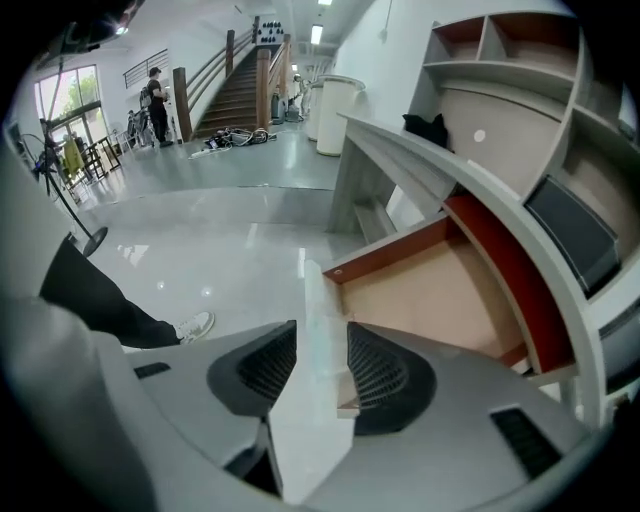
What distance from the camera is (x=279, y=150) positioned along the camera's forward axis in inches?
53.87

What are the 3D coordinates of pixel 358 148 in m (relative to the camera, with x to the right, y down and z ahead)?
(0.168, -0.492, 0.627)

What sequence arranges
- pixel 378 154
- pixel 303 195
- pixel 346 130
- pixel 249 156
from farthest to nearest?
pixel 249 156
pixel 303 195
pixel 346 130
pixel 378 154

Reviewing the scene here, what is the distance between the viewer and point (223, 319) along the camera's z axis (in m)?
0.610

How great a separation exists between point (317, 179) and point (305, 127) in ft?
9.404

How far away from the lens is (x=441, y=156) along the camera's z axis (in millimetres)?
111

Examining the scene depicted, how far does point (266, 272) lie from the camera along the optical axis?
31.46 inches

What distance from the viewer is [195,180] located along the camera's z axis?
2.745ft

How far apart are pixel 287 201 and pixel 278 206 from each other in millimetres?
71

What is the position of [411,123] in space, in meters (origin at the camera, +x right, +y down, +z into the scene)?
(0.407, -0.592, 0.510)

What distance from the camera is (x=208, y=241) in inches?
33.82

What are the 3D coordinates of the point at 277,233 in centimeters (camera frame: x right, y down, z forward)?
(-30.8, -12.2, 98.6)

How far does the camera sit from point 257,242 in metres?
0.914

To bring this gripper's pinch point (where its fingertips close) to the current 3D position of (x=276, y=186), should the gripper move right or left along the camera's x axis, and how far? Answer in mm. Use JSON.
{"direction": "left", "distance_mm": 277}

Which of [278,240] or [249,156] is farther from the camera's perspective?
[249,156]

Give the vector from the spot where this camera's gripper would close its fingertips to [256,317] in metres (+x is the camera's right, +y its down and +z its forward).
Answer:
(-0.311, 0.261, 0.543)

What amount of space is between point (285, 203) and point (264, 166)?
17.05 inches

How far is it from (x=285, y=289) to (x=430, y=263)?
2.272ft

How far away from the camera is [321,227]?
1.081 m

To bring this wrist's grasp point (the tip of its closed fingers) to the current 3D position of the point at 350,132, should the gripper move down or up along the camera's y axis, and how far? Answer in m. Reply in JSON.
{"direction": "up", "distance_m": 0.525}

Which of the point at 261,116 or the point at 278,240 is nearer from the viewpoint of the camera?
the point at 278,240

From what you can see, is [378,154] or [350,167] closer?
[378,154]

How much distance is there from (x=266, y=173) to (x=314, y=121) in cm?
136.8

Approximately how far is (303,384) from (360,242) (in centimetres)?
88.4

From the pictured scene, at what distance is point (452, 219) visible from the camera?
158 millimetres

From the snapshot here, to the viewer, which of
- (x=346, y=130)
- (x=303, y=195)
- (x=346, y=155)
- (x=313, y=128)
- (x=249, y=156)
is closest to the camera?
(x=346, y=130)

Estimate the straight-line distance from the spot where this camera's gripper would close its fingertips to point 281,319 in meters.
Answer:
0.652
